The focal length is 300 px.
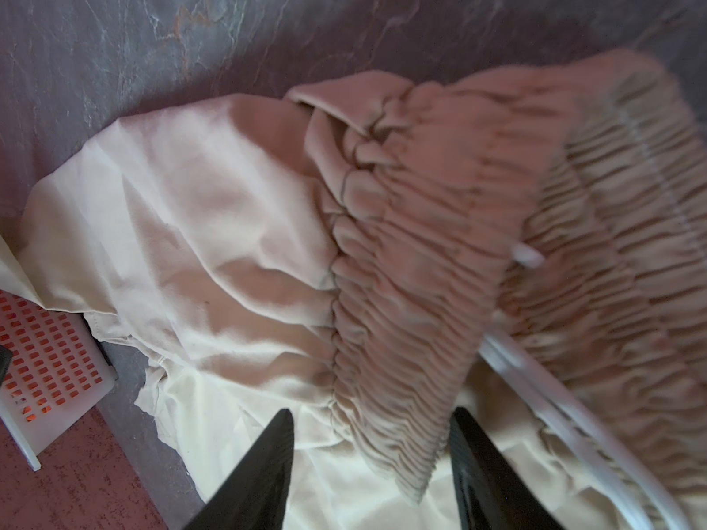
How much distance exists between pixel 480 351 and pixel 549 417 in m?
0.026

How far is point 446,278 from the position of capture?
81 millimetres

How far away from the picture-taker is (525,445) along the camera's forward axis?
9.5 cm

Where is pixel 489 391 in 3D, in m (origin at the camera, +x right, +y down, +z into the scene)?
(0.046, 0.040, 0.099)

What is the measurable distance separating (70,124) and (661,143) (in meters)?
0.378

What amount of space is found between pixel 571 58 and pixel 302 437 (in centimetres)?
16.5

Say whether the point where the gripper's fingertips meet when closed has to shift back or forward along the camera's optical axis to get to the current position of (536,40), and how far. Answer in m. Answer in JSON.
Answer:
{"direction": "back", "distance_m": 0.018}

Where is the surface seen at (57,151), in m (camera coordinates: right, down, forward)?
(-0.284, -0.103, 0.299)

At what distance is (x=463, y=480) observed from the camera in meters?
0.083

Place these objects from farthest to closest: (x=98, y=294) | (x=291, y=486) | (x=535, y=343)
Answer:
(x=98, y=294) > (x=291, y=486) > (x=535, y=343)

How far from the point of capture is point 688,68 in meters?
0.064

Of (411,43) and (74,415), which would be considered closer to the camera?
(411,43)

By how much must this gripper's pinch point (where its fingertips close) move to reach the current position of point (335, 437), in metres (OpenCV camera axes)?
(-0.011, 0.023, 0.038)

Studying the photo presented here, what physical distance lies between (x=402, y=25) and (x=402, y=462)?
136 millimetres

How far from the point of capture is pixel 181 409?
0.290 meters

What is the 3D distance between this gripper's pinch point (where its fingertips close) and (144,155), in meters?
0.169

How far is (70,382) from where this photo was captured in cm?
41.1

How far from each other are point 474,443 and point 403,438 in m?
0.029

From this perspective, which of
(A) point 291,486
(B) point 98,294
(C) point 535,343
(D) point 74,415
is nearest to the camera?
(C) point 535,343

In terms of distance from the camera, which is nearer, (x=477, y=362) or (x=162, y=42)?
(x=477, y=362)

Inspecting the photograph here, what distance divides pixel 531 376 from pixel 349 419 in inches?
2.61

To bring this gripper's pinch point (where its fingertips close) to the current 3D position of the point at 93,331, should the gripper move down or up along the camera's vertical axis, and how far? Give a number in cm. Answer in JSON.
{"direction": "down", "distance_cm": 2.3}

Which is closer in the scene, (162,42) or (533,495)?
(533,495)

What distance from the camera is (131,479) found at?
0.687 m

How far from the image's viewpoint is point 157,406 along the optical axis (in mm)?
355

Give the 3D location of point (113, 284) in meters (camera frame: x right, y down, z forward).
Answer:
(-0.203, 0.015, 0.263)

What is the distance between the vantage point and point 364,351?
10.2 centimetres
